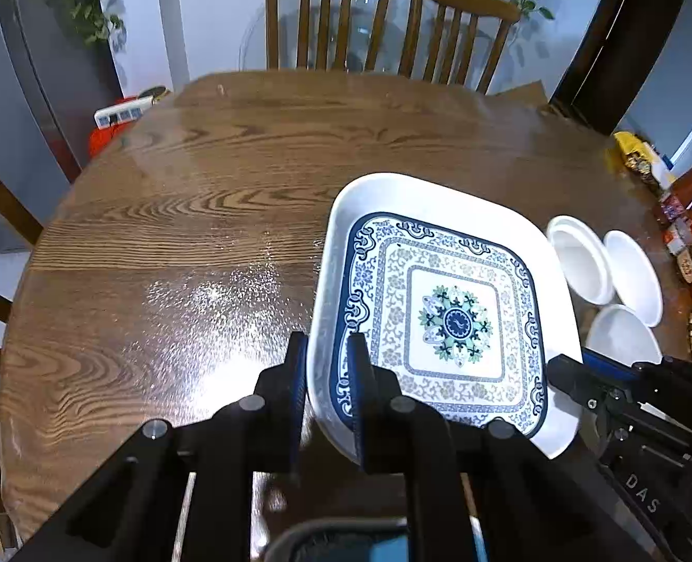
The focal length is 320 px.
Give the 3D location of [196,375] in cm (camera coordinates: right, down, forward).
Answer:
(-10.2, 6.7, 19.6)

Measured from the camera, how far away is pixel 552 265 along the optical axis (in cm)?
16.7

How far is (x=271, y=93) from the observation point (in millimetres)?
355

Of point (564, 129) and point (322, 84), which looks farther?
point (564, 129)

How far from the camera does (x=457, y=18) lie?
78.1cm

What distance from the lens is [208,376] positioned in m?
0.197

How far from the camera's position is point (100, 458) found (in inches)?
5.91

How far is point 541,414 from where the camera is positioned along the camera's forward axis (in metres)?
0.134

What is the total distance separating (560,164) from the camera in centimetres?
39.3

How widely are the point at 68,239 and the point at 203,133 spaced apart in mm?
188

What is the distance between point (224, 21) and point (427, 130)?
106.6 cm

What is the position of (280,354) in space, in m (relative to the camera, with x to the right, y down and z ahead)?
(-0.045, 0.051, 0.214)

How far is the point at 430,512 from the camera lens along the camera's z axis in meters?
0.047

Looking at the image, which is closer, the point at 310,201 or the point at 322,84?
the point at 310,201

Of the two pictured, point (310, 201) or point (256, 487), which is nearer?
point (256, 487)

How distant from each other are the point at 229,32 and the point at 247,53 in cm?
12.4

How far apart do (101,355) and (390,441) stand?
22.6cm

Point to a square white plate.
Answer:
(456, 317)

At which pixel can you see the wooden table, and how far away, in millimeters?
(174,233), 244 millimeters
